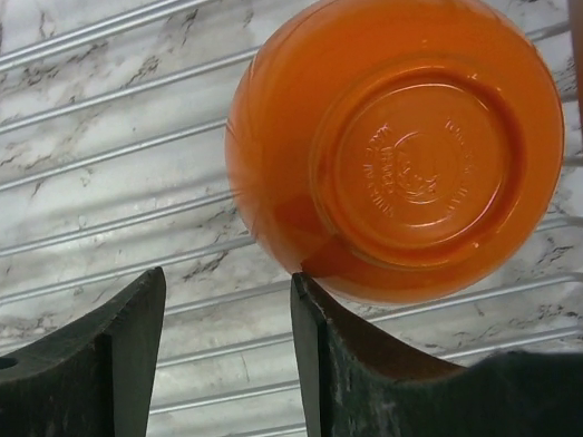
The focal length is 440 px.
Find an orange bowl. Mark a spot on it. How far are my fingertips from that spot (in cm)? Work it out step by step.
Where the fingertips would meet: at (225, 283), depth ≈ 14.9 cm
Orange bowl: at (394, 139), depth ≈ 12.0 cm
Ahead = object depth − fingertip depth = 12.0 − 14.9 = -2.9 cm
Right of the fingertips ≈ 4.7 cm
Down from the fingertips ≈ -4.3 cm
Straight-line distance = √(ahead² + right² + down²) = √((-2.9)² + 4.7² + (-4.3)²) = 7.0 cm
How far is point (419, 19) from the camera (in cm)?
11.4
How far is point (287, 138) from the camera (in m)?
0.121
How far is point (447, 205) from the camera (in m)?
0.124
